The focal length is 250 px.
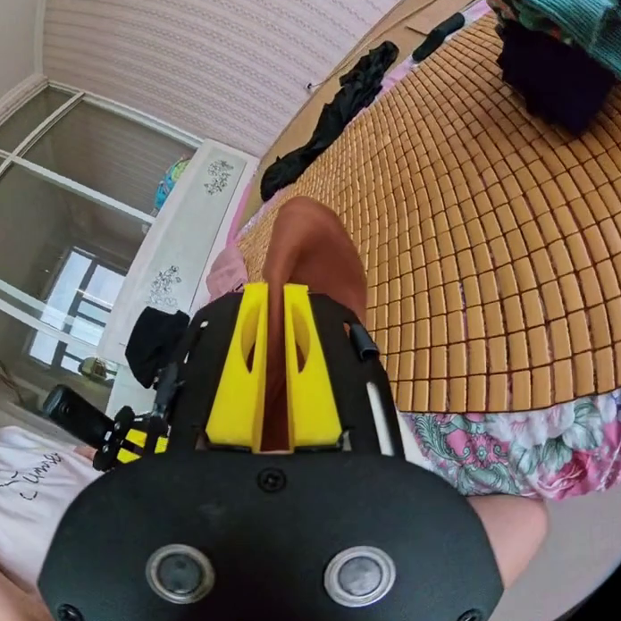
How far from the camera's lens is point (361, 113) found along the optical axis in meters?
0.666

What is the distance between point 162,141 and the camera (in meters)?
1.630

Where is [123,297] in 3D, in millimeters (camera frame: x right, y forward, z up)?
(-1076, 1190, 55)

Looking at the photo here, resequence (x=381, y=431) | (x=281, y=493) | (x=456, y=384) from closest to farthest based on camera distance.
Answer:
(x=281, y=493), (x=381, y=431), (x=456, y=384)

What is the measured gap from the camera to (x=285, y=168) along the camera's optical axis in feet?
3.471

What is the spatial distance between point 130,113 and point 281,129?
1.393m

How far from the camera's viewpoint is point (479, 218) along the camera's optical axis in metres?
0.283

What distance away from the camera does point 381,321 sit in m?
0.382

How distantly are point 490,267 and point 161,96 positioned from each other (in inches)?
94.97

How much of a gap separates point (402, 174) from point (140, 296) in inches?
56.62

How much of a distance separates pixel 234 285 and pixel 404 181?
77.9cm

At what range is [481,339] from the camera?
0.250 metres

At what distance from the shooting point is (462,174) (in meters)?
0.319

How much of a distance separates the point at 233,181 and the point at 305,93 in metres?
0.892

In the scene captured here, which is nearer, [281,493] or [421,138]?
[281,493]

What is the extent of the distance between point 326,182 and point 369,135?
0.643ft

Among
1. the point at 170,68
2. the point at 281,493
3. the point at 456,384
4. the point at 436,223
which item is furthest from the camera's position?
the point at 170,68

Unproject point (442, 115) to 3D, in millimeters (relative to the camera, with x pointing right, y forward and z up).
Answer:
(283, 371, 373)

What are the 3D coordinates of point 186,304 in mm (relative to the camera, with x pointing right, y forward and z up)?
(-745, 1385, 27)

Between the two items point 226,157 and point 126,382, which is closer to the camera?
point 126,382

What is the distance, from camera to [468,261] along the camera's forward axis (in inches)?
11.27

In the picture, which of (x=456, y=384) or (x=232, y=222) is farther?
(x=232, y=222)

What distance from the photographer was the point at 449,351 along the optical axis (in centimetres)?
27.8
